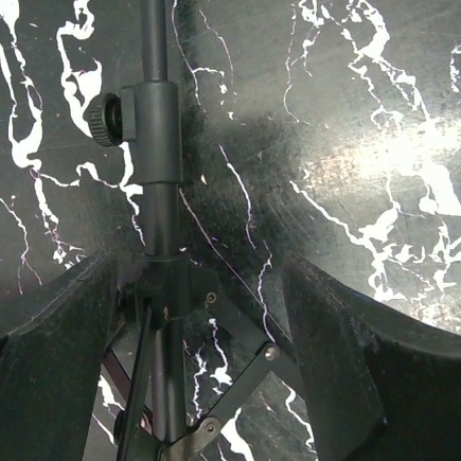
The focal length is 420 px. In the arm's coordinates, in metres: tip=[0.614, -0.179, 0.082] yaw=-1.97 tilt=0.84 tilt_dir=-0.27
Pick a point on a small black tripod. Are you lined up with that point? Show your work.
Small black tripod: pixel (163, 286)
Spot straight below the gripper: (218, 241)
Offset right in the picture ≈ -0.012 m
Offset up in the picture ≈ -0.010 m
Picture right, in the arm's axes = (cos(yaw), sin(yaw)) = (cos(-1.97), sin(-1.97)) = (-0.389, -0.921)
Picture up, in the arm's axes = (-sin(yaw), cos(yaw)) = (0.921, -0.389)
Move = offset right × picture right + offset up × picture up = -0.012 × (-0.389, -0.921) + (-0.010) × (0.921, -0.389) = (-0.005, 0.015) m
Target = tip + move = (0.614, -0.179) + (-0.005, 0.015) = (0.609, -0.164) m
Distance to move = √((-0.005)² + 0.015²) = 0.016 m
Lined up (within 0.02 m)? 0.016 < 0.02, so yes
